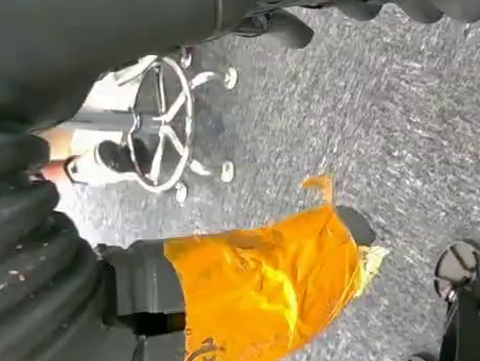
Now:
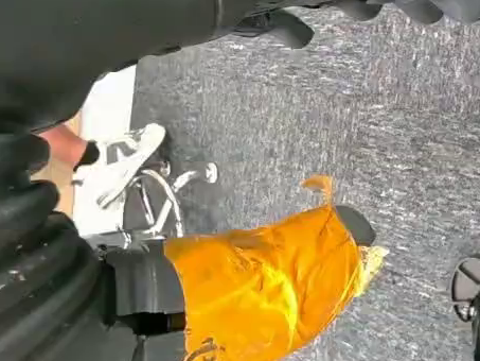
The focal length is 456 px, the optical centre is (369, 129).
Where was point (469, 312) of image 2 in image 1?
[449, 295]
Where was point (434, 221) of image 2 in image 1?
[439, 195]
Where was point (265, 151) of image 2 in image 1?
[289, 74]
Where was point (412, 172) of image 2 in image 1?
[431, 142]
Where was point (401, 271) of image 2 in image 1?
[392, 231]
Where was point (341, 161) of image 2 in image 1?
[363, 108]
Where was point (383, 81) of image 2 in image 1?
[427, 40]
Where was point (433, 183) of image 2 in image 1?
[449, 159]
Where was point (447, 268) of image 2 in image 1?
[438, 243]
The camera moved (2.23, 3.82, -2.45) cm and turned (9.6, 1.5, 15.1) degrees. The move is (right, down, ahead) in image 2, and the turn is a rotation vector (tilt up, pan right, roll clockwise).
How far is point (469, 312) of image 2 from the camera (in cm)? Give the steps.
Match in image 1: (449, 295)
Lens distortion: small
With the camera's turn undone = (449, 295) rotated by (-9.6, -1.5, -15.1) degrees = (496, 358)
Disparity in y = 358 - 312 = 46 px
Pixels from centre = 358 - 129 = 229 px
Depth = (focal length * move down - pixels from centre * move ahead) / disparity = (456 * 3.82 - 229 * (-2.45)) / 46 = (1741.92 - (-561.05)) / 46 = 2302.97 / 46 = 50.1 cm
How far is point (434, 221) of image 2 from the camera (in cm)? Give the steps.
Match in image 1: (439, 195)
Lens distortion: small
With the camera's turn undone = (439, 195) rotated by (-9.6, -1.5, -15.1) degrees = (455, 254)
Disparity in y = 254 - 221 = 33 px
Pixels from centre = 254 - 129 = 125 px
Depth = (focal length * move down - pixels from centre * move ahead) / disparity = (456 * 3.82 - 125 * (-2.45)) / 33 = (1741.92 - (-306.25)) / 33 = 2048.17 / 33 = 62.1 cm
